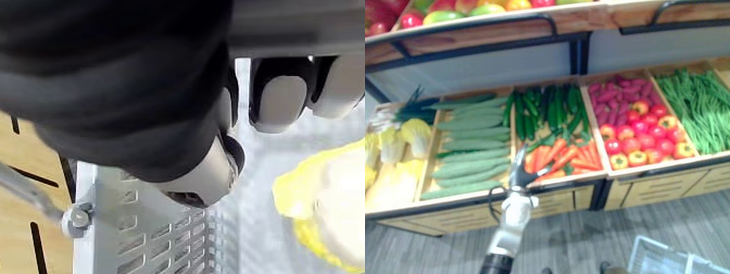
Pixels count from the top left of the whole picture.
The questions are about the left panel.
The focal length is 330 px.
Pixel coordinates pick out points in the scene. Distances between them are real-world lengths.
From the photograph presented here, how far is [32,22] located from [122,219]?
18.3cm

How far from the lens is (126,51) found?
0.05 meters

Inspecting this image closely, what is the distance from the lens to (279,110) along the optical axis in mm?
95

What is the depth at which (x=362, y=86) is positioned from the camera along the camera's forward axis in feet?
0.29

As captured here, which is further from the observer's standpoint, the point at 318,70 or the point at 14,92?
the point at 318,70

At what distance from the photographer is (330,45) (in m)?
0.07

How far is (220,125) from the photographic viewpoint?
83 millimetres

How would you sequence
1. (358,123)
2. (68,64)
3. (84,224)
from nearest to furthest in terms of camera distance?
(68,64)
(84,224)
(358,123)

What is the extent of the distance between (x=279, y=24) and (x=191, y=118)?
0.03m

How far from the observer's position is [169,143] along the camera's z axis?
68 millimetres

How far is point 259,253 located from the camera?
0.33 meters

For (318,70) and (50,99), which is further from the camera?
(318,70)

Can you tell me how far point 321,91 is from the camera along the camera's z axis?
9.2 centimetres

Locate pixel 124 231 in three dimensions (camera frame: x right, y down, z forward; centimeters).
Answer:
(-3.7, 6.1, 21.5)

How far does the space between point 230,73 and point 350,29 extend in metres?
0.03

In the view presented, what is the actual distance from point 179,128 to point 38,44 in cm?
2.9

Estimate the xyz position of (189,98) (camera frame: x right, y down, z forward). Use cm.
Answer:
(0.1, -0.7, 6.0)
